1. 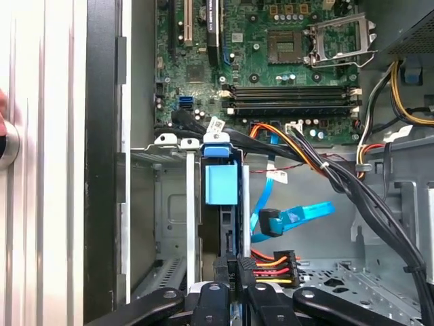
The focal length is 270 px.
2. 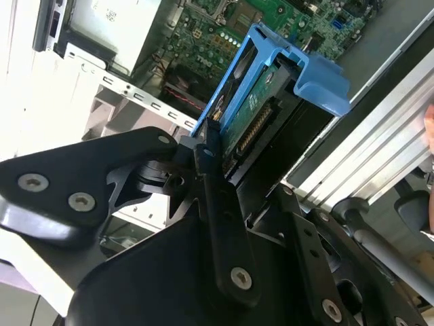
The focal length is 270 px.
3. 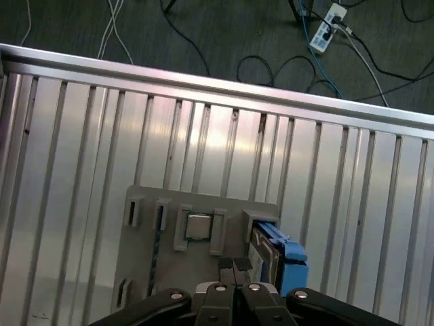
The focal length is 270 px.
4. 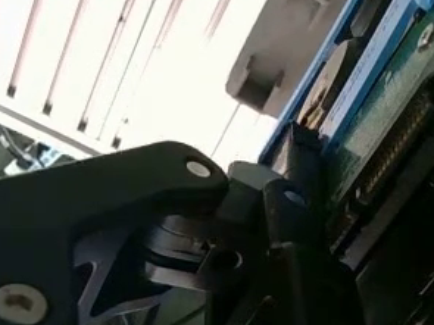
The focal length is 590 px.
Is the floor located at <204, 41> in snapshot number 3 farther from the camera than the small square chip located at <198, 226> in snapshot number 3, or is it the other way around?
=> the floor
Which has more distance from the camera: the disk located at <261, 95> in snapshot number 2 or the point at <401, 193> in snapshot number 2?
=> the point at <401, 193> in snapshot number 2
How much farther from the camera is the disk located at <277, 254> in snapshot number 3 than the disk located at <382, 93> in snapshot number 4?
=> 8.7 centimetres
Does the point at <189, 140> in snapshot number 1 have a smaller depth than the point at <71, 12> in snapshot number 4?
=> yes
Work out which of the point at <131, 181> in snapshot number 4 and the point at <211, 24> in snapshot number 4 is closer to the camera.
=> the point at <131, 181> in snapshot number 4
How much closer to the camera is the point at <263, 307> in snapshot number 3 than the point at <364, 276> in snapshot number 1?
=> 20.2 centimetres
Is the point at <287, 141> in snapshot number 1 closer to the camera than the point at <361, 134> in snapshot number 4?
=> no
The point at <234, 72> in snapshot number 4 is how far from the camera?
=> approximately 61.3 centimetres
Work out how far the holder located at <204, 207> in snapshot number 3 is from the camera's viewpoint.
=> approximately 36.0 centimetres
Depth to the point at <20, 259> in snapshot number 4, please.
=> approximately 7.9 centimetres
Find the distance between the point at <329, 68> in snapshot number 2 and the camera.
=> approximately 10.3 centimetres
